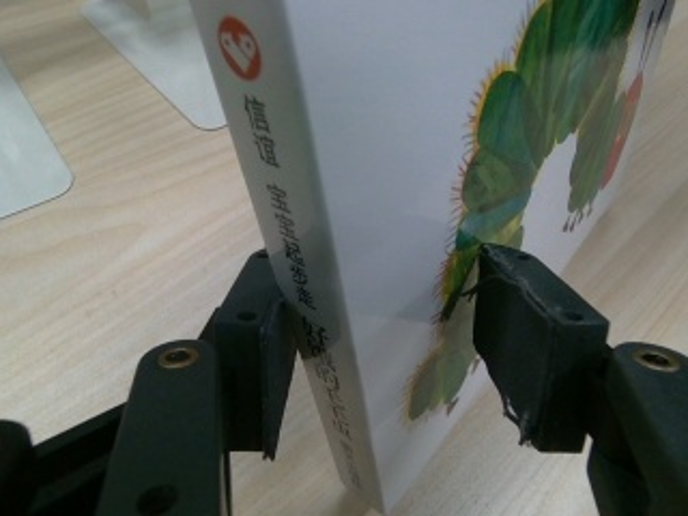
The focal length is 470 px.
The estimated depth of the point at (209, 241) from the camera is eighteen centimetres.
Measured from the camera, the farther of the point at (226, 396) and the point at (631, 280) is the point at (631, 280).
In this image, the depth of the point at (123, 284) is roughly seventeen centimetres.
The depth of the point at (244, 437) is eight centimetres.
